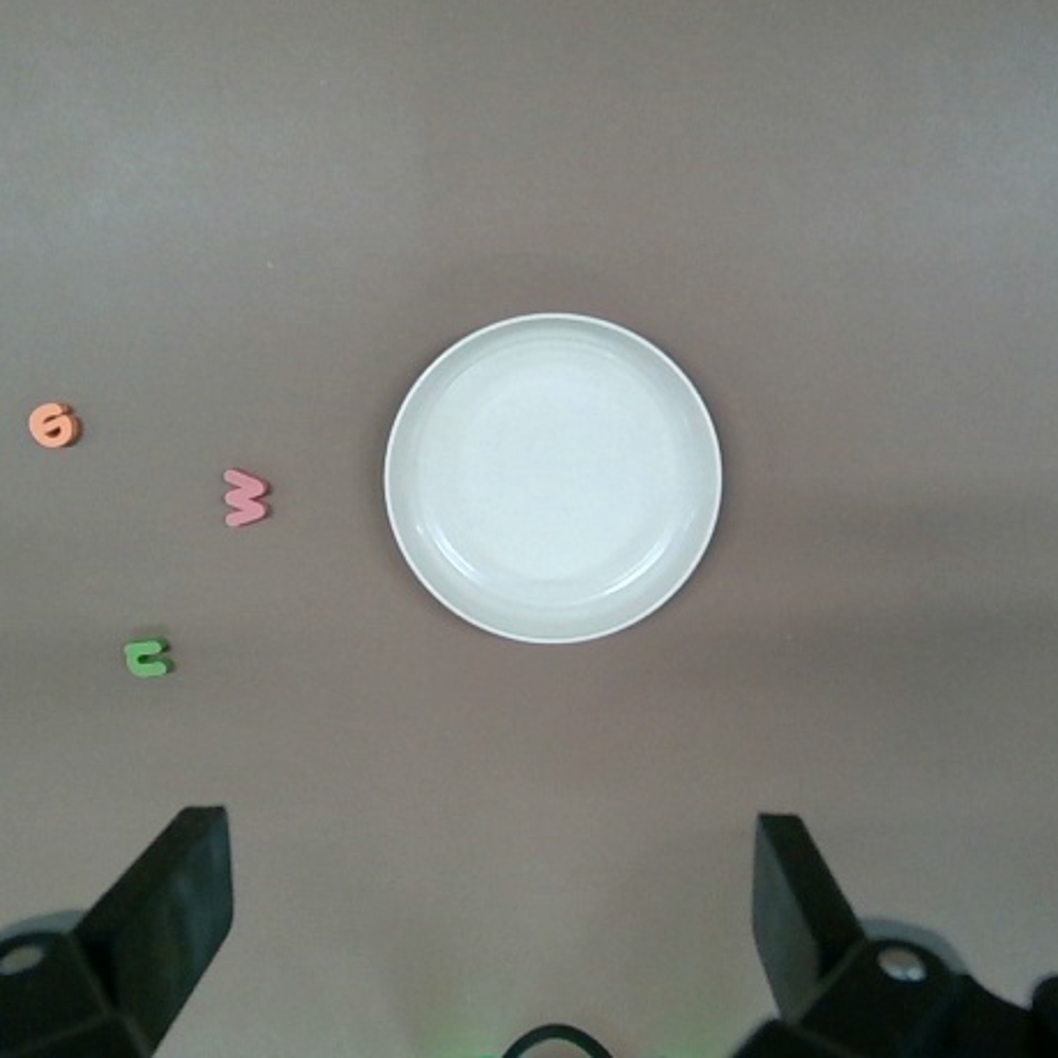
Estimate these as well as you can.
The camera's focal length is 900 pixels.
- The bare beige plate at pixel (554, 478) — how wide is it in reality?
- 20.1 cm
